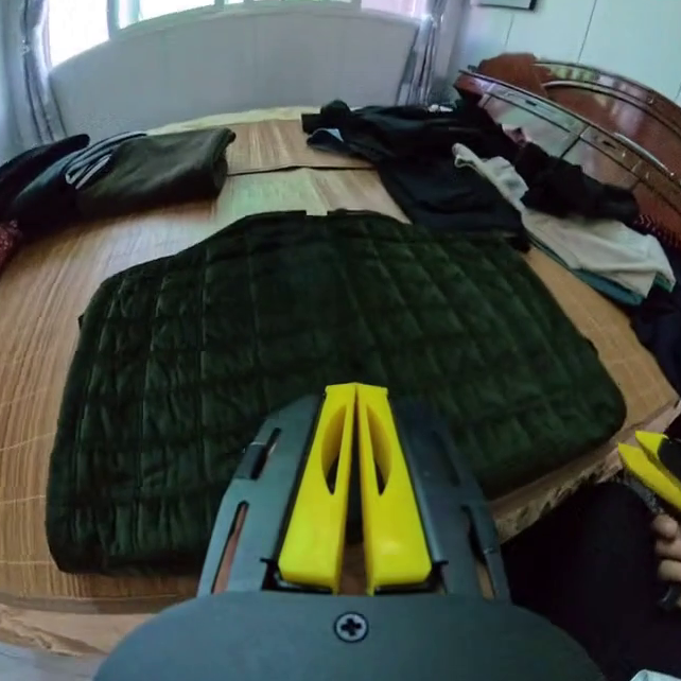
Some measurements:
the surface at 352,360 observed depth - 31.1 cm
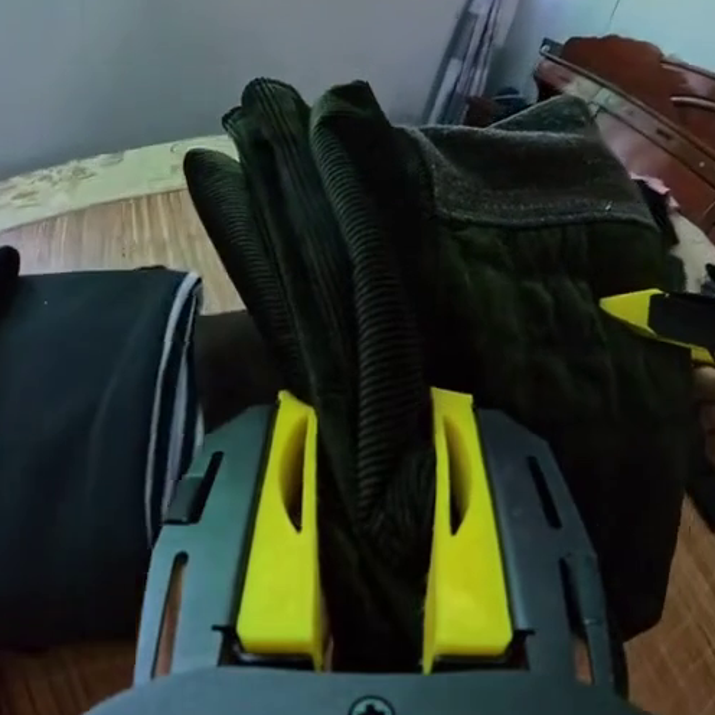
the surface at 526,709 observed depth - 4.0 cm
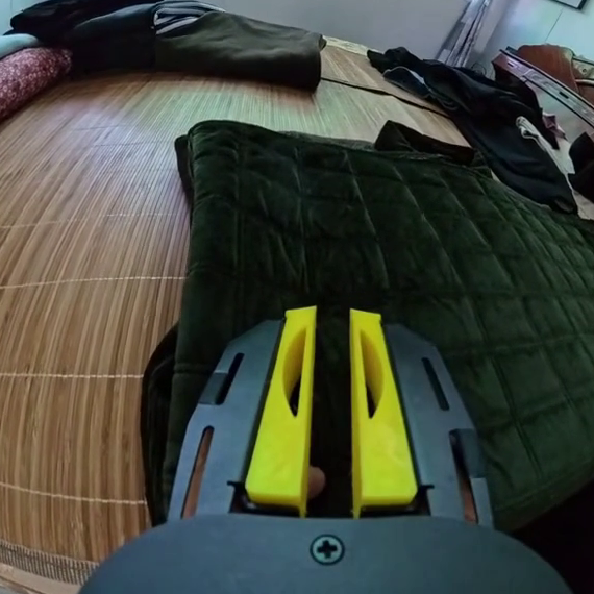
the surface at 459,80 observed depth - 65.9 cm
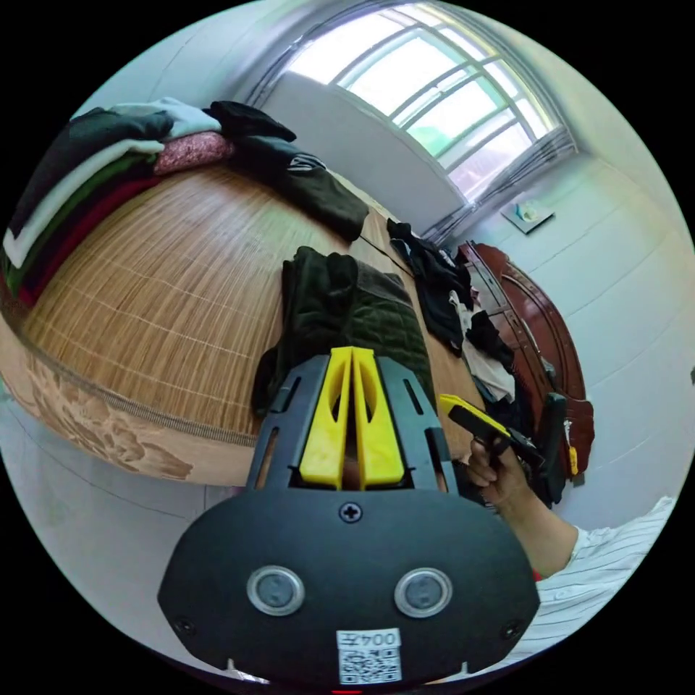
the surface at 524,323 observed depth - 139.6 cm
